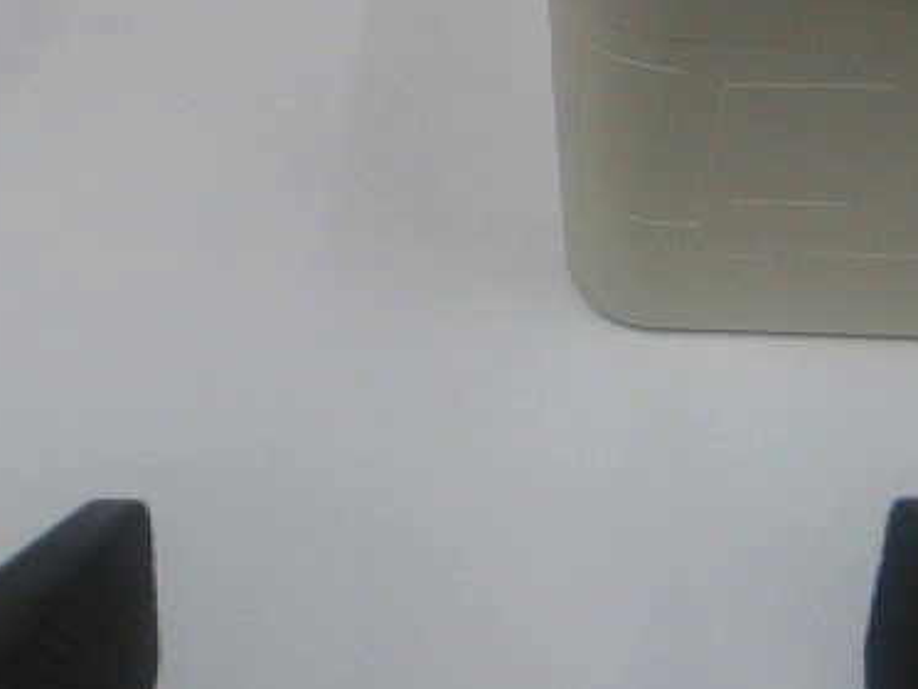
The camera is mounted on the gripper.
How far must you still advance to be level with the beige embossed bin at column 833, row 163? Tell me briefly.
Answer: Around 23.9 centimetres forward.
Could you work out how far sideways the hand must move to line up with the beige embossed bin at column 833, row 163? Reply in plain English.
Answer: For the beige embossed bin at column 833, row 163: 9.7 centimetres right.
